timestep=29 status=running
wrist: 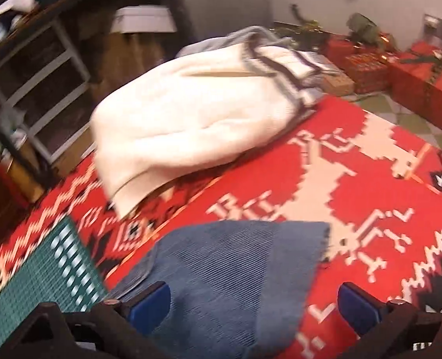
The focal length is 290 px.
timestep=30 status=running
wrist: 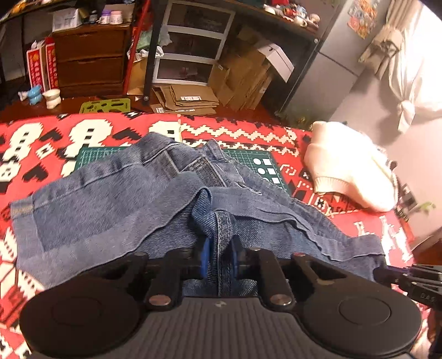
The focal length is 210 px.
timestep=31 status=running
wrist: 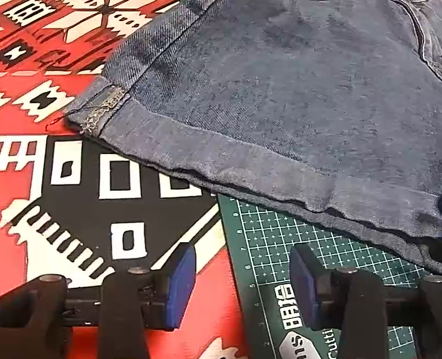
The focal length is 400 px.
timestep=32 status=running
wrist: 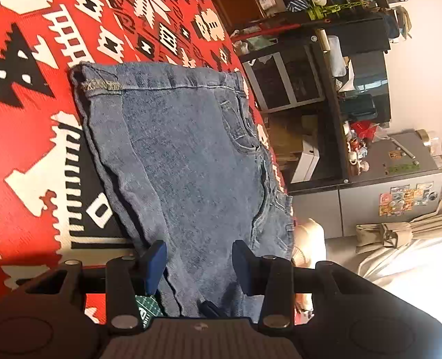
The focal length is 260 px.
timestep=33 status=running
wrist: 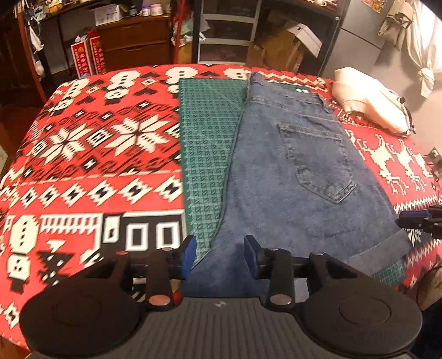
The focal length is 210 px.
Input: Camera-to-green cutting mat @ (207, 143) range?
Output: about 10.9 inches
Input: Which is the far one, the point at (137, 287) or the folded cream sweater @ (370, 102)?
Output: the folded cream sweater @ (370, 102)
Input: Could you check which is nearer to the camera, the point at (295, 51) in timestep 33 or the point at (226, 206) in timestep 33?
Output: the point at (226, 206) in timestep 33
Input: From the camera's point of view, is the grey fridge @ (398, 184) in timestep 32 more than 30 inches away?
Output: yep
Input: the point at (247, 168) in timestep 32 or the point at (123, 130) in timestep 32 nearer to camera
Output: the point at (123, 130) in timestep 32
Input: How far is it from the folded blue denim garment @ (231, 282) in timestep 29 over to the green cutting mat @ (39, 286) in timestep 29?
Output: about 10.4 inches
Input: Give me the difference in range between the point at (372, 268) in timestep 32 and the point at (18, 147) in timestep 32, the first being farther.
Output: about 55.9 inches
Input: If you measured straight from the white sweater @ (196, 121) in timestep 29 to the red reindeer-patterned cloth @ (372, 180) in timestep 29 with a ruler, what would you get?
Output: about 7.3 inches
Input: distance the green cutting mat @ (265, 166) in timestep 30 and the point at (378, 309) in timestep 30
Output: about 11.3 inches
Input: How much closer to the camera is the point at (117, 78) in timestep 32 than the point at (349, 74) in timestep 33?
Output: 8.2 inches
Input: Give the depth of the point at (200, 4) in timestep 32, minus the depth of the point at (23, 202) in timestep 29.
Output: -30.9 inches
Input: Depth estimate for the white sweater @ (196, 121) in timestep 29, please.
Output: about 11.7 inches
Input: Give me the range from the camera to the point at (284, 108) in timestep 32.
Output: about 68.7 inches
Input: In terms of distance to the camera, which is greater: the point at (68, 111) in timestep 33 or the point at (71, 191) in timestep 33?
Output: the point at (68, 111) in timestep 33
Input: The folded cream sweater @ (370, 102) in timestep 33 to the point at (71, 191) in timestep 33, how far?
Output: about 23.7 inches
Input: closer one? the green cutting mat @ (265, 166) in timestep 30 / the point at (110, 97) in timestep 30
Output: the green cutting mat @ (265, 166) in timestep 30
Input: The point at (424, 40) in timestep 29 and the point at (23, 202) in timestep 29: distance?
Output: about 76.2 inches
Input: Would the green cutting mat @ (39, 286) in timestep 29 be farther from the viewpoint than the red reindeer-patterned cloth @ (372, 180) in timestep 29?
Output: yep
